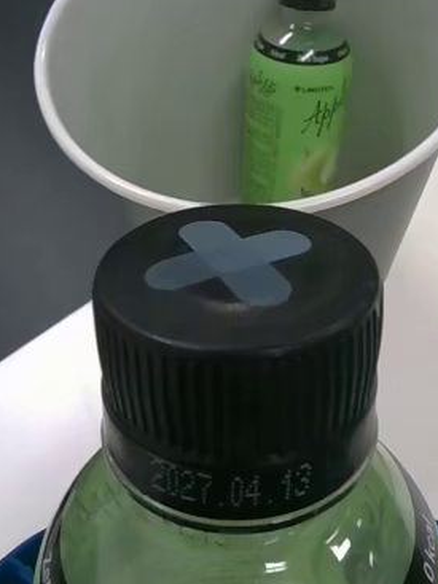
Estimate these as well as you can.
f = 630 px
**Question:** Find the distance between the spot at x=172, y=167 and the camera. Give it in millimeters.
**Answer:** 454 mm

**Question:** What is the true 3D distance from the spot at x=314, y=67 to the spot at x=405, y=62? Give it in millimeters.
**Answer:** 53 mm

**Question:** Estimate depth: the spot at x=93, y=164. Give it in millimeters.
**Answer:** 263 mm

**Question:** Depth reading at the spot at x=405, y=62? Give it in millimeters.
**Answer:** 357 mm

